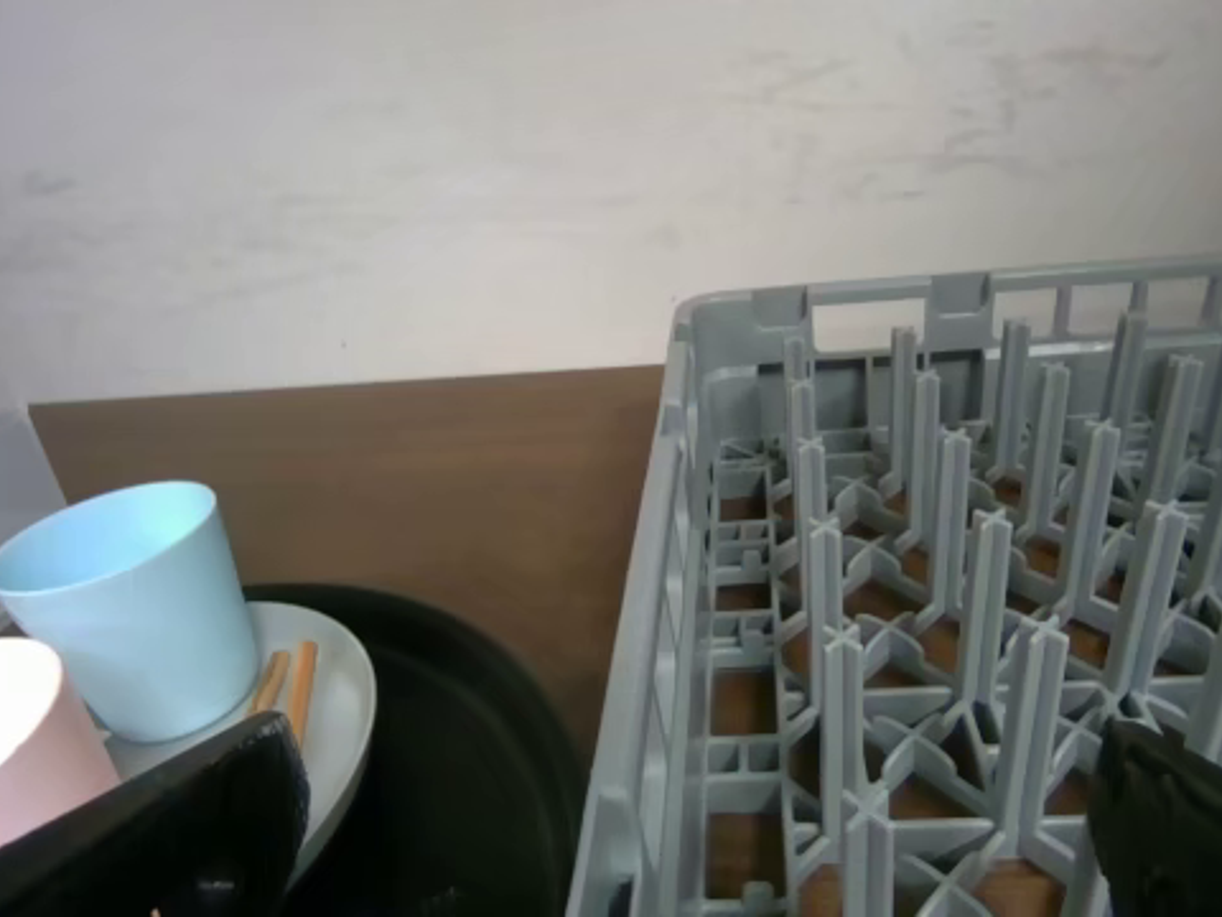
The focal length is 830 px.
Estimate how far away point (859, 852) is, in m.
0.20
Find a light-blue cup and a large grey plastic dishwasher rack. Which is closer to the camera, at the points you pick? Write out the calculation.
Light-blue cup: at (115, 584), depth ≈ 28.0 cm
Large grey plastic dishwasher rack: at (1154, 536), depth ≈ 25.3 cm
Comparison: 25.3 < 28.0
Closer: large grey plastic dishwasher rack
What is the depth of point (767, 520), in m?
0.40
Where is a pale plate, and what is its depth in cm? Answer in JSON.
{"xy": [288, 625], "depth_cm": 35.5}
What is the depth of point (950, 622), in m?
0.34
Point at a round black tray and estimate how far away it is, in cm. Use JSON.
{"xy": [454, 841], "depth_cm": 27.6}
